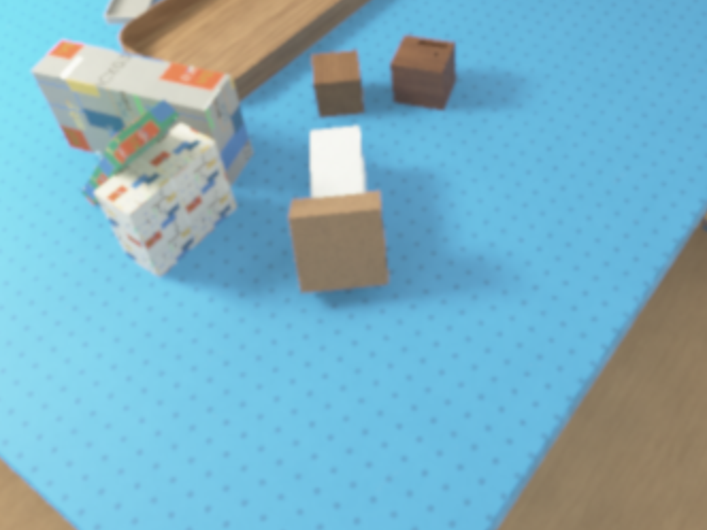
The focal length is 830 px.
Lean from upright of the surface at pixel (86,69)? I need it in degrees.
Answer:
90 degrees.
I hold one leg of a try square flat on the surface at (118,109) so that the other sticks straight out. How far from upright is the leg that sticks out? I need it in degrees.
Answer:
90 degrees.
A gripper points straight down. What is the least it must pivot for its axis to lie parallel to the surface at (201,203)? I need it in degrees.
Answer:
0 degrees.
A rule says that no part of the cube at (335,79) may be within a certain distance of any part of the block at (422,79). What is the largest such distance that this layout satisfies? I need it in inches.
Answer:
1.4in.
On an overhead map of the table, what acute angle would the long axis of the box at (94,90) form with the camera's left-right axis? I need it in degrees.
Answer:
23 degrees.
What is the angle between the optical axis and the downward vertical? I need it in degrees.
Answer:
37 degrees.
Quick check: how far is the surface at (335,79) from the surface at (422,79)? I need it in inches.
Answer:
3.8in.
